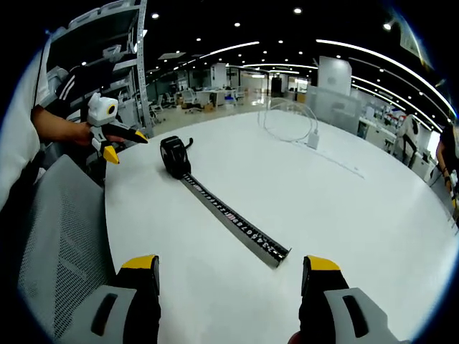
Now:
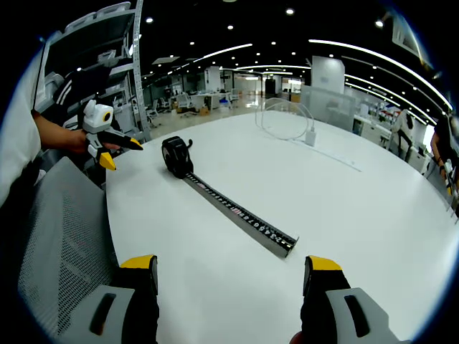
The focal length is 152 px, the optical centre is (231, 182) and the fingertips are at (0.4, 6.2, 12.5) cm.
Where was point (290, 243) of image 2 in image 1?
[282, 254]
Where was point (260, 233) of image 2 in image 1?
[252, 242]
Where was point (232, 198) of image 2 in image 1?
[226, 203]
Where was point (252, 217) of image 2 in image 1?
[246, 224]
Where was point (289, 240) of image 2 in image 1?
[281, 250]
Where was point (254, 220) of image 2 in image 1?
[247, 227]
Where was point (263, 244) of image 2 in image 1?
[255, 253]
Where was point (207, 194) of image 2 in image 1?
[203, 197]
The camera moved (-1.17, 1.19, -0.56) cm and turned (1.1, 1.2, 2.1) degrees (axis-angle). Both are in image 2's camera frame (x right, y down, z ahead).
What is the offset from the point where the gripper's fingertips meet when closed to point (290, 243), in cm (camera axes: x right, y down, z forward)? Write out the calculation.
Match in image 1: (282, 254)
Lens distortion: too large to triangulate
Depth ≈ 17.3 cm
Right of the camera ≈ 7.6 cm
Down from the camera ≈ 7.9 cm
From the fingertips = (right, down, depth) - fingertips = (7.6, 7.9, 17.3) - (0.4, 6.2, 12.5) = (7.2, 1.7, 4.8) cm
Between the fingers? no
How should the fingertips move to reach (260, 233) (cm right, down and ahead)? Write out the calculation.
Match in image 1: (252, 242)
Lens distortion: too large to triangulate
Depth ≈ 19.4 cm
Right of the camera ≈ 3.9 cm
Down from the camera ≈ 7.0 cm
From the fingertips = (right, down, depth) - fingertips = (3.9, 7.0, 19.4) - (0.4, 6.2, 12.5) = (3.5, 0.8, 6.9) cm
Between the fingers? no
